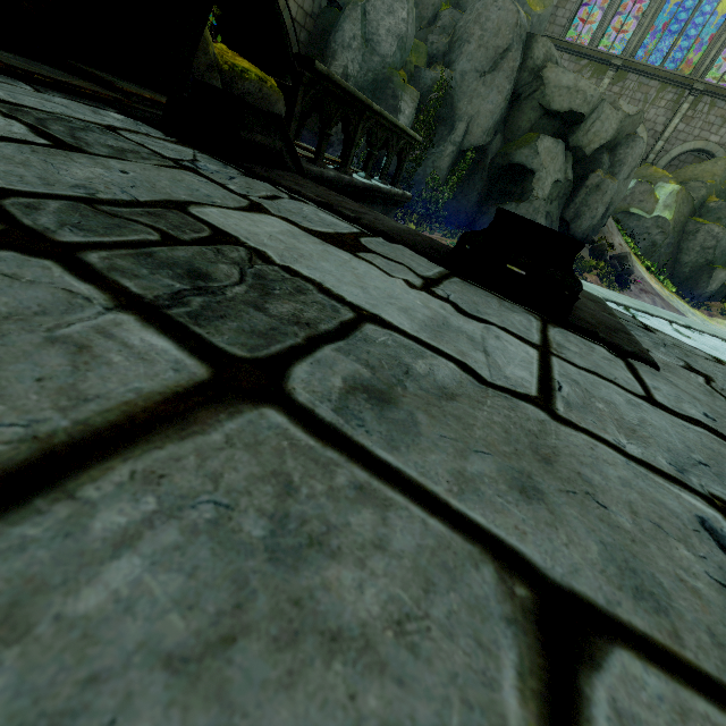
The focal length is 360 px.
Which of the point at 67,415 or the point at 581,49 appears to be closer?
the point at 67,415

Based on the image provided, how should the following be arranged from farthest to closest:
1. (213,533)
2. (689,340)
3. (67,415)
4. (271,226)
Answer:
(689,340), (271,226), (67,415), (213,533)

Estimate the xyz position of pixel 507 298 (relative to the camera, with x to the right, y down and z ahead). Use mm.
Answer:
(797, -353, 2000)

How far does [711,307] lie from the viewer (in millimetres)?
21250

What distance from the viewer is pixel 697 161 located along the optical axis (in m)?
23.3

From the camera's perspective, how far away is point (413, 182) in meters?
15.8

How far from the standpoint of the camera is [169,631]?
31 centimetres

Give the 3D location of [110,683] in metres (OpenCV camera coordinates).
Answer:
(-0.19, 0.24, 0.27)

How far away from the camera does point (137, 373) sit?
54 cm

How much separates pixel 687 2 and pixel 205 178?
65.8 metres

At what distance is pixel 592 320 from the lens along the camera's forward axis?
7.17 feet

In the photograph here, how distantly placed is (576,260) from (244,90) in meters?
15.3

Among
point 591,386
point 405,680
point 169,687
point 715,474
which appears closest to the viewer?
point 169,687

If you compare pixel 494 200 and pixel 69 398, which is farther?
pixel 494 200

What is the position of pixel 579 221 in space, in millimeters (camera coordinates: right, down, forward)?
(10092, -6596, 16953)

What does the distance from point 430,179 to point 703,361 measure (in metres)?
14.9

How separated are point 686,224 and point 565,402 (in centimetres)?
2872

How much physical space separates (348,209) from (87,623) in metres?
2.47

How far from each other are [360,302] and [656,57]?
72167 mm

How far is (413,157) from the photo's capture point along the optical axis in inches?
590

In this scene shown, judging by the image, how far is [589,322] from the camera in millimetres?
2078

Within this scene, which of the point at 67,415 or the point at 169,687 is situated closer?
the point at 169,687

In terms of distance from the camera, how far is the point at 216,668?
30 cm
